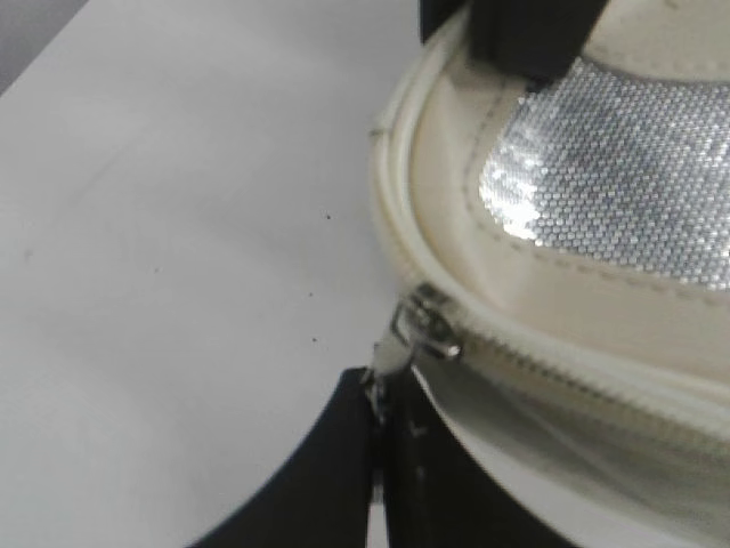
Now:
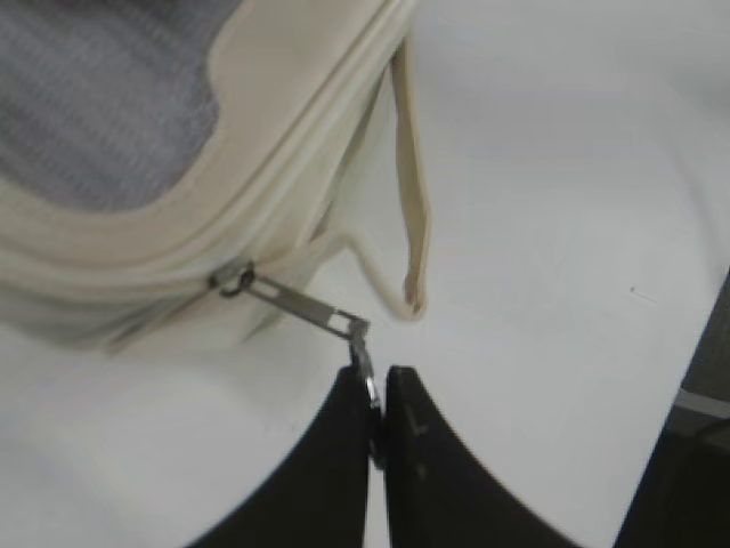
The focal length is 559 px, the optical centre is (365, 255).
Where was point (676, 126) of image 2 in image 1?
out of view
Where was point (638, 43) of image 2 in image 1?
out of view
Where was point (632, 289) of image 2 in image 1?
out of view
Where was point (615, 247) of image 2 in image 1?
out of view
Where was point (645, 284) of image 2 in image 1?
out of view
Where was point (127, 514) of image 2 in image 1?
out of view
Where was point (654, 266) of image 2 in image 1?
out of view
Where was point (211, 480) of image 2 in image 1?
out of view
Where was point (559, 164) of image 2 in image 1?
out of view
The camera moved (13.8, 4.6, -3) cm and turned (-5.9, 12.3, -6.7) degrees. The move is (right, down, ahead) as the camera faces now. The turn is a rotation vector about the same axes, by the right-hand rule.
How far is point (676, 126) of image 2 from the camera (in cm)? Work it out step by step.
Same point in image 1: out of view, so can't triangulate
Depth by eye ~ 27.7 cm
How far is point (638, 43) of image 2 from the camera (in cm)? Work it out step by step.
Same point in image 1: out of view, so can't triangulate
Depth by eye ~ 29.0 cm
